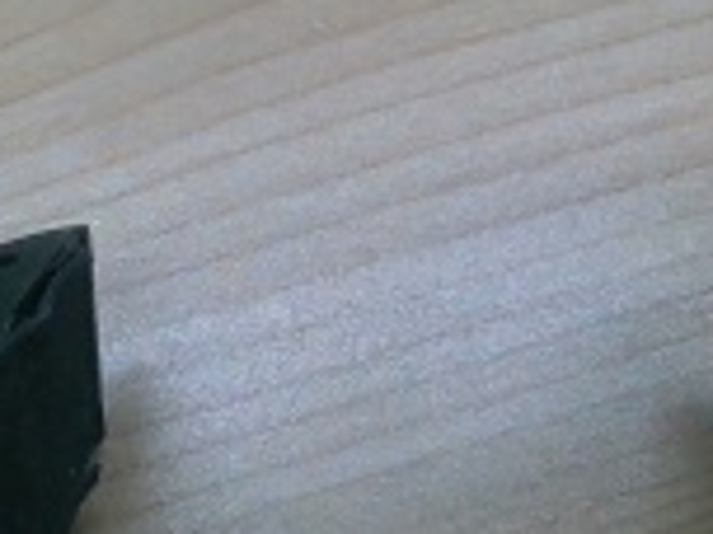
Straight-line distance, the spot at pixel (508, 503) to the spot at pixel (541, 105)? Report lengths in mm. -> roughly 52 millimeters
What's the extra depth of the spot at pixel (401, 128) beyond the spot at pixel (58, 428)? Report lengths in mm. -> roughly 46 millimeters
From this vantage point, how far off is the spot at pixel (541, 105)? Report lengths in mm. -> roughly 130 millimeters
